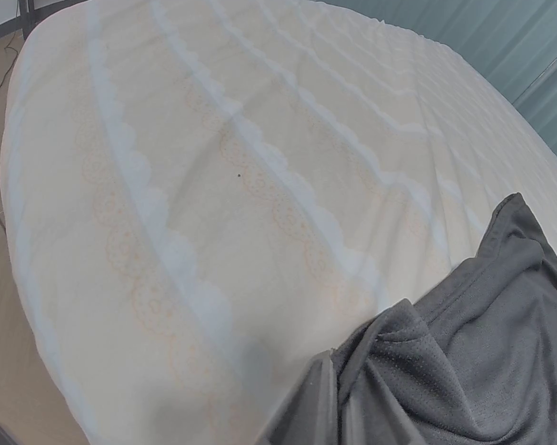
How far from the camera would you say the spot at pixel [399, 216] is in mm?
~154 mm
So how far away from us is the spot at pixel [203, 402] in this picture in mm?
~86 mm
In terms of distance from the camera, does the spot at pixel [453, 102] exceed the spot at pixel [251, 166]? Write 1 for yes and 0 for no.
1
